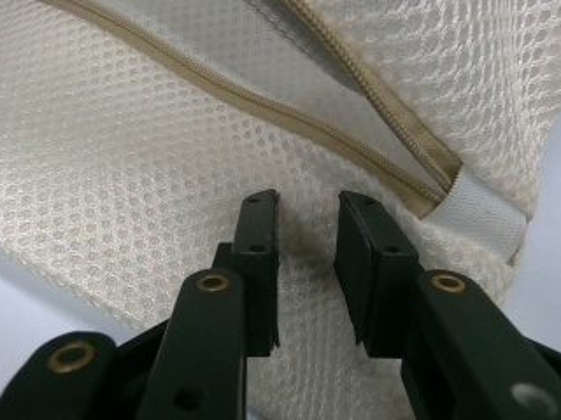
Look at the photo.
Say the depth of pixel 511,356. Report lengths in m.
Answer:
0.054 metres
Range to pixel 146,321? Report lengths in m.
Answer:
0.098 metres
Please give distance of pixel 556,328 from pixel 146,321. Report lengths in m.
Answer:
0.133 metres
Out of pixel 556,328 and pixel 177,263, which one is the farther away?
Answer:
pixel 556,328
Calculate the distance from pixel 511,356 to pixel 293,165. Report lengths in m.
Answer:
0.074 metres
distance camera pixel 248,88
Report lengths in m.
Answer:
0.119 metres
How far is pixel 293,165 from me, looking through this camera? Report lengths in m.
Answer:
0.113 metres
